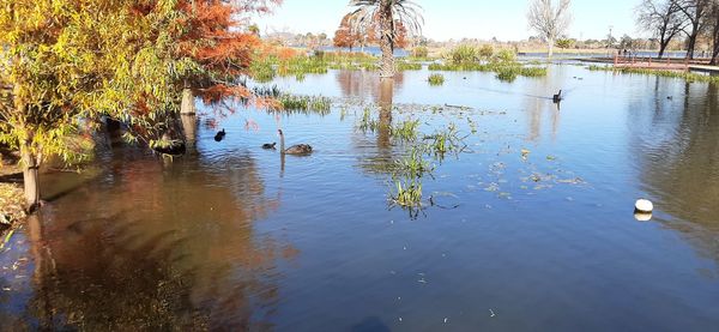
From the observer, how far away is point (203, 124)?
24.5 meters

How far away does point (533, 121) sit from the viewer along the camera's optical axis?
84.6 ft

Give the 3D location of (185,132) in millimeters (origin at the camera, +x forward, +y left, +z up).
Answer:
(22094, 7269, 1399)

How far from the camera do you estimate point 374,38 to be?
5497 centimetres

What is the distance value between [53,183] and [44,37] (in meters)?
5.31

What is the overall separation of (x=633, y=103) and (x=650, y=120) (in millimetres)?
7013

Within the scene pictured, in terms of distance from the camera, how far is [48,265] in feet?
30.8

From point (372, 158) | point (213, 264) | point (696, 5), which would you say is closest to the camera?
point (213, 264)

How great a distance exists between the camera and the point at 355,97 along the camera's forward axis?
3391 cm

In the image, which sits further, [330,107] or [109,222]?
[330,107]

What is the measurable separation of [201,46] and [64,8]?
6.08 metres

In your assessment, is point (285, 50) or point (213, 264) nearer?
point (213, 264)

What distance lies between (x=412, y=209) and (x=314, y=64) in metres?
46.8

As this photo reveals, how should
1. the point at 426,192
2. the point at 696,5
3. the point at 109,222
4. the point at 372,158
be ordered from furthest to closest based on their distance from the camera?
the point at 696,5 → the point at 372,158 → the point at 426,192 → the point at 109,222

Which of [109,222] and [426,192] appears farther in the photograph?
[426,192]

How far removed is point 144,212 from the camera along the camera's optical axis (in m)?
12.3

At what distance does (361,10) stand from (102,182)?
3282 cm

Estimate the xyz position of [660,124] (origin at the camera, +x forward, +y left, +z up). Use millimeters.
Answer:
(25438, -14467, 2013)

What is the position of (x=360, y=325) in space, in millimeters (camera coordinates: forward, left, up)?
(7645, -9, -2299)

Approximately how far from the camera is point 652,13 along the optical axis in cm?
7288

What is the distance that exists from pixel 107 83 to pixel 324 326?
6894 mm

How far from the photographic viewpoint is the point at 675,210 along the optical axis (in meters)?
12.9

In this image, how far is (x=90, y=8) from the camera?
1073 centimetres
